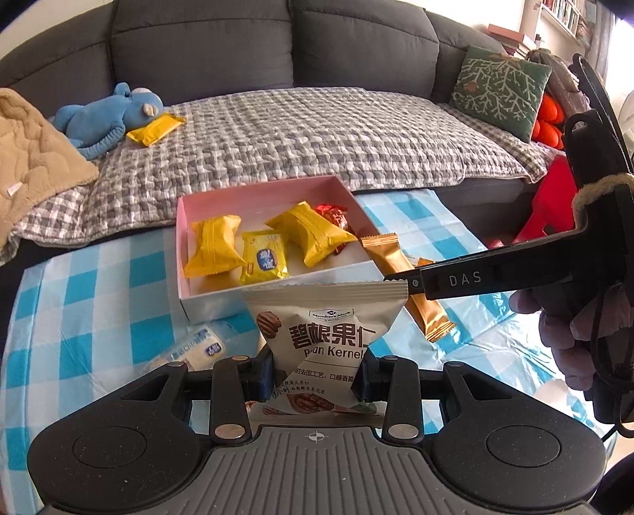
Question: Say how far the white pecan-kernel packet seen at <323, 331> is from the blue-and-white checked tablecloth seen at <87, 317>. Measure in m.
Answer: Roughly 0.352 m.

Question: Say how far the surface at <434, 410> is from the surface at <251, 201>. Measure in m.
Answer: Roughly 0.381 m.

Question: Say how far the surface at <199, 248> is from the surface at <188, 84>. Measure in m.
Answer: Roughly 0.662 m.

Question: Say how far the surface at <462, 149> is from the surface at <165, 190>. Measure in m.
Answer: Roughly 0.652 m.

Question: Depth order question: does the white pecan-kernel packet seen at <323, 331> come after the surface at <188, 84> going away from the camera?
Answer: no

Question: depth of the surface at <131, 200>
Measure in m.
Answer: Estimated at 0.396 m.

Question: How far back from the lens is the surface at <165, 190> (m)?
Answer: It's about 0.416 m away.

